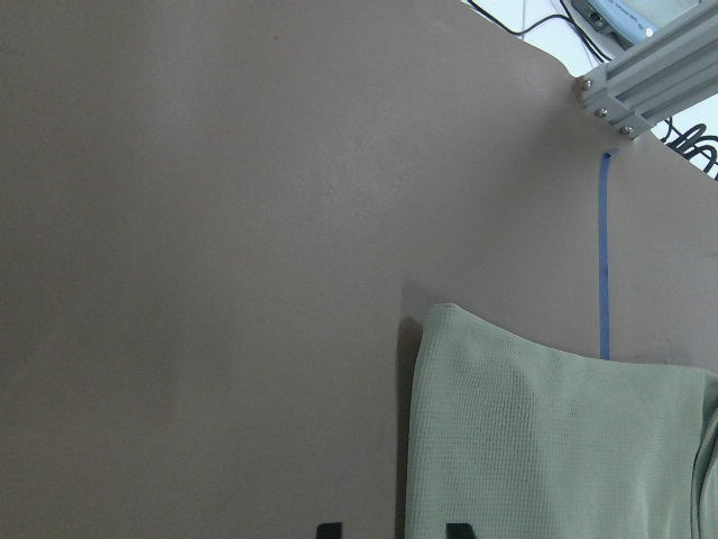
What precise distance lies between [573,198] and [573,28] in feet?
1.268

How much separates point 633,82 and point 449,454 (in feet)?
1.007

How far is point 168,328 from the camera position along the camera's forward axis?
0.221m

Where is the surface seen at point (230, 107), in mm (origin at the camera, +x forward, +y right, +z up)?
(264, -65, 83)

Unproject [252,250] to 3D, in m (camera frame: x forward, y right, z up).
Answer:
(0.250, -0.051, 0.010)

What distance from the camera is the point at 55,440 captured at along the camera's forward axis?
19.1 centimetres

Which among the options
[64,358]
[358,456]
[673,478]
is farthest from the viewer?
[673,478]

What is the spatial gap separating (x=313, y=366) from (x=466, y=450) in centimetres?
10.1

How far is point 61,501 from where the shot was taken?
0.615 ft

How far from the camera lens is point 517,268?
0.341 meters

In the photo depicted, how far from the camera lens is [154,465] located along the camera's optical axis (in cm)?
20.6

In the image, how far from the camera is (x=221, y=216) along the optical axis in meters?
0.246

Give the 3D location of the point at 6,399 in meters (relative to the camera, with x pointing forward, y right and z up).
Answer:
(0.187, -0.127, -0.046)

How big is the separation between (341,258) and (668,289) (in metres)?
0.305

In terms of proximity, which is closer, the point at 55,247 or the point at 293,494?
the point at 55,247

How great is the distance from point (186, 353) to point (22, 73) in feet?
0.446

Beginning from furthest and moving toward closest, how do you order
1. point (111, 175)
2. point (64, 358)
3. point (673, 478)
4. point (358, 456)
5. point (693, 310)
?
point (693, 310), point (673, 478), point (358, 456), point (111, 175), point (64, 358)

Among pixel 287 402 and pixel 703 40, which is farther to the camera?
pixel 703 40

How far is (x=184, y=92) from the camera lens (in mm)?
253

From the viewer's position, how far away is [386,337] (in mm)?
276

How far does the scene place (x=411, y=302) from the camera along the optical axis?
0.954ft

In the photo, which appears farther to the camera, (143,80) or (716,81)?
(716,81)

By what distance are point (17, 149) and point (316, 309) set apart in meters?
0.144
